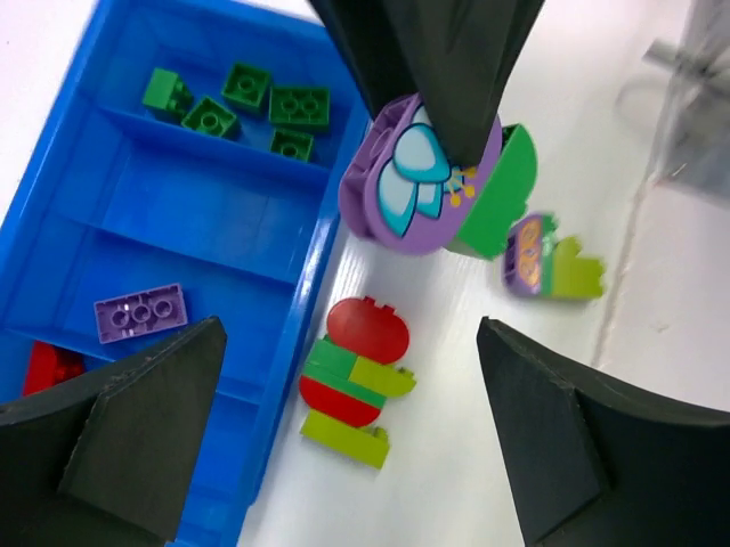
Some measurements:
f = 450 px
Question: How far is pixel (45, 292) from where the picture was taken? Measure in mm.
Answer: 313 mm.

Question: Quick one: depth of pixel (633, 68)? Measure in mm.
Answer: 397 mm.

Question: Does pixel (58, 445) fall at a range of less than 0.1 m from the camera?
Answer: Yes.

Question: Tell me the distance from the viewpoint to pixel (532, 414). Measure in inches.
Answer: 4.1 in.

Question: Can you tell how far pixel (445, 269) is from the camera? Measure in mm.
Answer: 366 mm.

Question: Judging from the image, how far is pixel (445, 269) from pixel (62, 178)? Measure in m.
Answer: 0.285 m.

